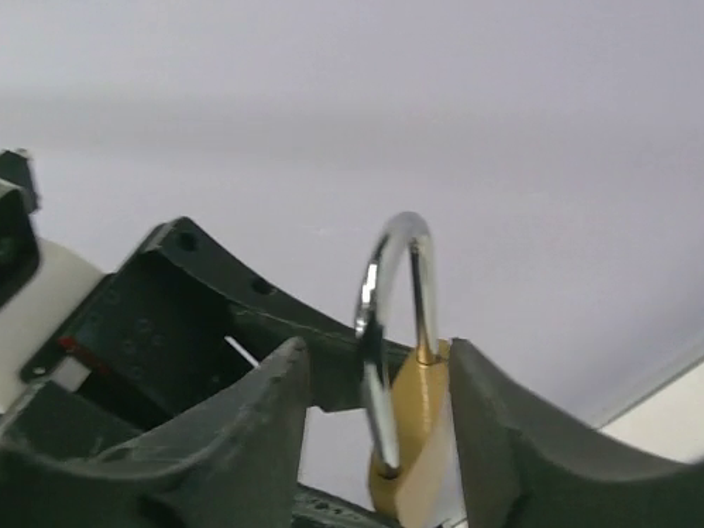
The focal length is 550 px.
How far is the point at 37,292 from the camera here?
19.2 cm

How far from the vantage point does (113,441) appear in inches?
6.58

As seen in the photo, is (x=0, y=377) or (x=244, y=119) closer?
(x=0, y=377)

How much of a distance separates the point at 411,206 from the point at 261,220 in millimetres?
153

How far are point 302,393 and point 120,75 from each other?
47.1cm

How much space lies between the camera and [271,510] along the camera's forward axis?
0.330 feet

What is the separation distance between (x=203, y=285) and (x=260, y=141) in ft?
1.17

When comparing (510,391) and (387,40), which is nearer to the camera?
(510,391)

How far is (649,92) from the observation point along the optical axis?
543 millimetres

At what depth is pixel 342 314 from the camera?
60.3 cm

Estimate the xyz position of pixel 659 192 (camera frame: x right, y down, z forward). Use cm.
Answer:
(33.4, -7.8, 57.7)

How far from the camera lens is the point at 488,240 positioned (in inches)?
23.06

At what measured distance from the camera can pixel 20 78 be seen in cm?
51.0

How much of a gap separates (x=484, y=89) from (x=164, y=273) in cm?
41.8

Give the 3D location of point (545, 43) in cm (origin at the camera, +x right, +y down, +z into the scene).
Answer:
(18.6, -21.3, 52.5)

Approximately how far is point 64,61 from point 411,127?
320 mm

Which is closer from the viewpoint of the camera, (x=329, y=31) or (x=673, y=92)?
(x=329, y=31)

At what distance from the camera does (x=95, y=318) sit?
7.52 inches

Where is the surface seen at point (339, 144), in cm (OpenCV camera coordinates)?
(-1.2, -11.6, 54.5)

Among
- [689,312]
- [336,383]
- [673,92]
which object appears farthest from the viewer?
[689,312]

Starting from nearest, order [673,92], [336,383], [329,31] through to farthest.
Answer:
[336,383], [329,31], [673,92]

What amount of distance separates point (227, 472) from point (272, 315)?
0.450 feet

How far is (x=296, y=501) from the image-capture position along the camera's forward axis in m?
0.16
